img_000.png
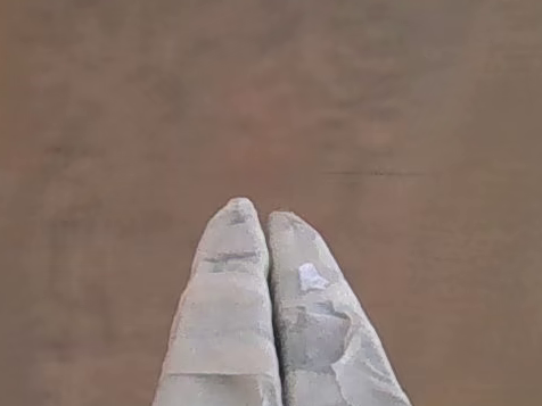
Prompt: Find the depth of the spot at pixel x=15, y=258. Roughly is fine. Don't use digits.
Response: Twenty-four inches

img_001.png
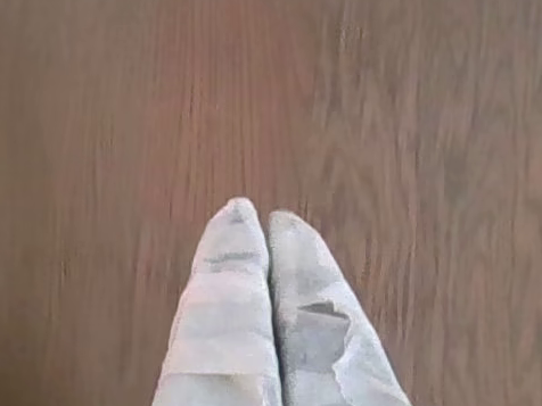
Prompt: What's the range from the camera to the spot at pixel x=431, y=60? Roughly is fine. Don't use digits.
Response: Twenty-four inches

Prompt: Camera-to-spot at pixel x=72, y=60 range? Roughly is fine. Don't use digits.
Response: Twenty-two inches

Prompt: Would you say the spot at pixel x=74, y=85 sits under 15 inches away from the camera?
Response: No

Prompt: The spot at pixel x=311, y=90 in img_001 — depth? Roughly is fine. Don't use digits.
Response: Twenty-three inches

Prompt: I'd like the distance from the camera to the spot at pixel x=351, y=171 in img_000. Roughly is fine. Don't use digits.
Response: Thirty inches

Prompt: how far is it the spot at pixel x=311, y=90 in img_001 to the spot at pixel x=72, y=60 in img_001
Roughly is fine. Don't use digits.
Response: Seven inches

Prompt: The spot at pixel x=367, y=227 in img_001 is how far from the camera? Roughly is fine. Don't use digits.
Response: Twenty-four inches

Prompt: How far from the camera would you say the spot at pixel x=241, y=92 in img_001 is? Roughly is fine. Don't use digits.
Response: Twenty-three inches

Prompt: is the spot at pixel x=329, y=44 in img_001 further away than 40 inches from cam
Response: No

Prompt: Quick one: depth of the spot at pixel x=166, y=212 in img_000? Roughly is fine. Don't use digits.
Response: Twenty-six inches

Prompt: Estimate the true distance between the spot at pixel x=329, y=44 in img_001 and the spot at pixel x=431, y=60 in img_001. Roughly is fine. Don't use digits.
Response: Three inches

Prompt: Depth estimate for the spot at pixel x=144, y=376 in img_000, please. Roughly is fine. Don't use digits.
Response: Twenty-six inches

